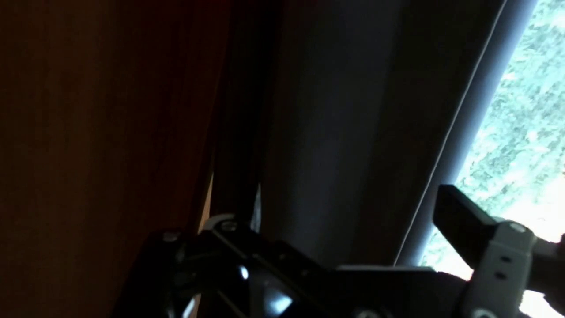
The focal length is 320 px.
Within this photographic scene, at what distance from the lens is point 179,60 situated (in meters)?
0.482

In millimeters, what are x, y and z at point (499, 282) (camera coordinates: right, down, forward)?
(54, 31, 82)

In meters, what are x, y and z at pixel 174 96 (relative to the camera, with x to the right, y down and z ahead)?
(-0.173, -0.100, 0.508)

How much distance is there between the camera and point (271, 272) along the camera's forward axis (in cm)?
8.6

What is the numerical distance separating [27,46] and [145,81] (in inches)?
5.39

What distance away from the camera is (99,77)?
43.9cm

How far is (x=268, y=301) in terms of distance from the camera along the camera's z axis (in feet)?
0.336

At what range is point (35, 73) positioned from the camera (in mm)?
405

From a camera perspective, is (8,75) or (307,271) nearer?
(307,271)

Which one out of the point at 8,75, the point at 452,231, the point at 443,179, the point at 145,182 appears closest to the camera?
the point at 452,231

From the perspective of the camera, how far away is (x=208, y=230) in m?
0.116

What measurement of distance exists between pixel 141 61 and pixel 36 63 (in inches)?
4.74

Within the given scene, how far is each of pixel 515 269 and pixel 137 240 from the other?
640mm

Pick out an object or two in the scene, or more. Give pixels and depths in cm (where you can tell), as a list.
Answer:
- brown cabinet (111, 133): 48.8 cm
- curtain (335, 133)

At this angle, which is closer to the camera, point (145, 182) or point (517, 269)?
point (517, 269)

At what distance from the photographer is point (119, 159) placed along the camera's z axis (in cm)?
51.5

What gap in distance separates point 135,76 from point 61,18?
106mm

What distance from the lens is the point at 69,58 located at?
411 millimetres
